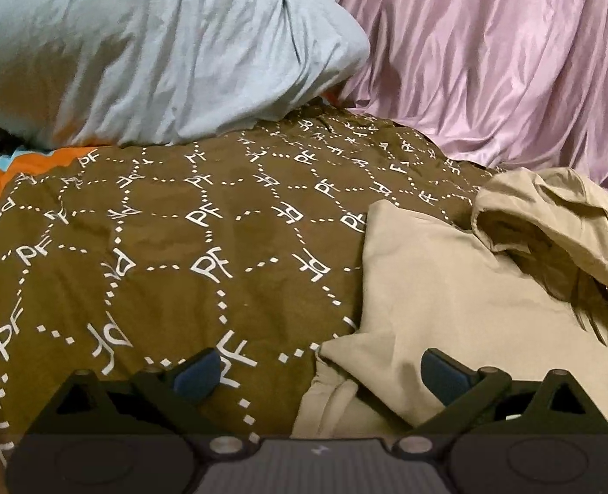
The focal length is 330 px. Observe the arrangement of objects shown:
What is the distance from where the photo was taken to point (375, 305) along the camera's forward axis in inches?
7.46

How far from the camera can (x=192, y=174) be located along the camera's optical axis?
12.72 inches

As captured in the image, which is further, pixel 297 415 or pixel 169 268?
pixel 169 268

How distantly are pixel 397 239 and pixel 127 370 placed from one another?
0.217 meters

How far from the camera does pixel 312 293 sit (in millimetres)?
204

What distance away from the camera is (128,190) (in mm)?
273

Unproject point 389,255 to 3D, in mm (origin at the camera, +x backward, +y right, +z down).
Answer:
(-239, 64, 6)

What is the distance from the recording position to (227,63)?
1.373ft

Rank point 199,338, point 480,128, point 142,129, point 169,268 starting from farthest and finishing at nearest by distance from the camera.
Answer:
point 480,128 → point 142,129 → point 169,268 → point 199,338

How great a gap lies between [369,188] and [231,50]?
301 mm

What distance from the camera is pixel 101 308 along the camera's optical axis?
15.0 cm

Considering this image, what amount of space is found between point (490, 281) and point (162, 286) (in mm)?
260

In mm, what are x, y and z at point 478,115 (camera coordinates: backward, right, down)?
(-726, 460, -365)

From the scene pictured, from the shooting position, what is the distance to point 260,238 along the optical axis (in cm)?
24.6

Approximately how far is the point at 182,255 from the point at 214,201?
0.282ft

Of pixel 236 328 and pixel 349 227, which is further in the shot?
pixel 349 227

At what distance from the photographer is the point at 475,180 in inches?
22.52

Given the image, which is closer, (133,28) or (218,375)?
(218,375)

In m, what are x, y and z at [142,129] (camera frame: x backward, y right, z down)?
(-0.371, -0.214, -0.159)

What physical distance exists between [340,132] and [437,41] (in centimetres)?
57.0

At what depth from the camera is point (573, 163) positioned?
86.3 centimetres

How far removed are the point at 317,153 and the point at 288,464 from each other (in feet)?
1.426

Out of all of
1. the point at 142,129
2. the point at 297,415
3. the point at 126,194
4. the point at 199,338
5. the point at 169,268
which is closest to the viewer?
the point at 297,415
